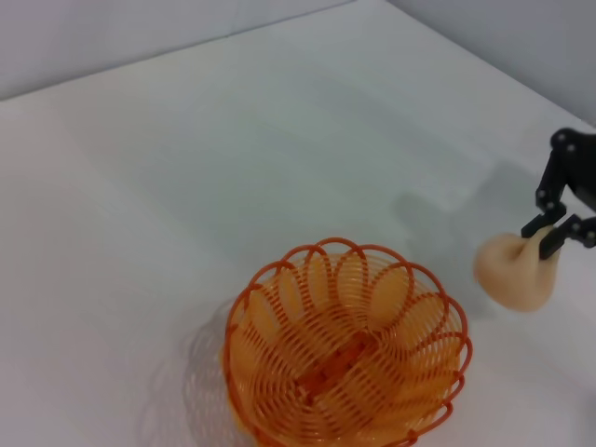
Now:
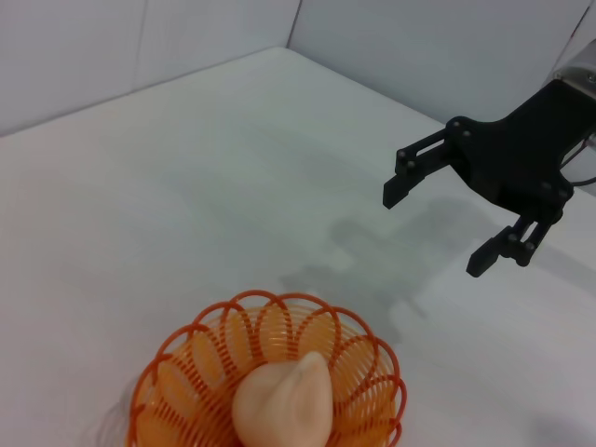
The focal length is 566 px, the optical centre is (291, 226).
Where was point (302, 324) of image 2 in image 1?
[377, 275]
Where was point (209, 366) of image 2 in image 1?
[290, 301]
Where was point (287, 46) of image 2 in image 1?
out of view
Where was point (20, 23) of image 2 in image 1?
out of view
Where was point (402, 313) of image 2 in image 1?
[474, 277]
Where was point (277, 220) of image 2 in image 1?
[360, 173]
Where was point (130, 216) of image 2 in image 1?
[226, 156]
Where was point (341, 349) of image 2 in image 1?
[412, 302]
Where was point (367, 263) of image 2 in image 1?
[444, 224]
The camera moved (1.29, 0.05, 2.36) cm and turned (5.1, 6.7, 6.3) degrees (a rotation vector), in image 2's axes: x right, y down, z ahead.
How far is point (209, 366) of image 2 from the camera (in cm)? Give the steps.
In image 1: (290, 301)
Lens distortion: small
Corrected for the turn = (290, 301) rotated by (-5.1, -6.7, -6.3) degrees = (234, 357)
Shift in x = 234 − 209 = 25 px
Pixels from centre = 234 − 291 = -57 px
Depth = (focal length × move right − pixels from centre × move ahead) / shift = (566 × 1.29 − (-57) × 2.36) / 25 = (730.14 − (-134.52)) / 25 = 864.66 / 25 = 34.6 cm
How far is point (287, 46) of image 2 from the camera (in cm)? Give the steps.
In image 1: out of view, so can't triangulate
Depth ≈ 94.1 cm
